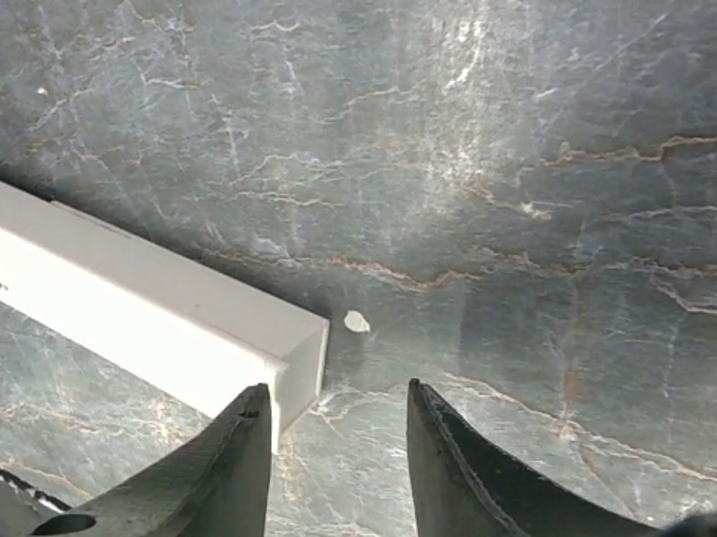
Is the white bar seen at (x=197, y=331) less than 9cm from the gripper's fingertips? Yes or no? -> yes
